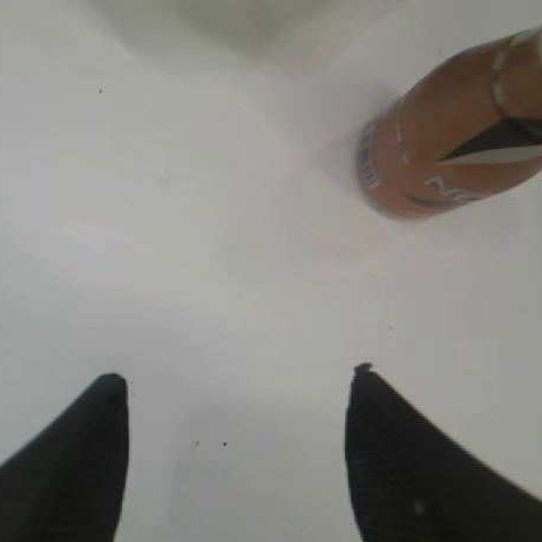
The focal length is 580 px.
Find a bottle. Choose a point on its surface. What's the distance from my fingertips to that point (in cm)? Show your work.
Where the fingertips would meet: at (238, 415), depth ≈ 12.0 cm
Bottle: at (492, 116), depth ≈ 19.0 cm
Forward = object depth − fingertip depth = 19.0 − 12.0 = 7.0 cm
Right of the fingertips ≈ 8.4 cm
Down from the fingertips ≈ -8.0 cm
Total distance = √(forward² + right² + down²) = √(7.0² + 8.4² + (-8.0)²) = 13.5 cm
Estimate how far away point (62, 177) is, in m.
0.27
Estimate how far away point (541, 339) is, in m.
0.30
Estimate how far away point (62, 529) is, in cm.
7.8
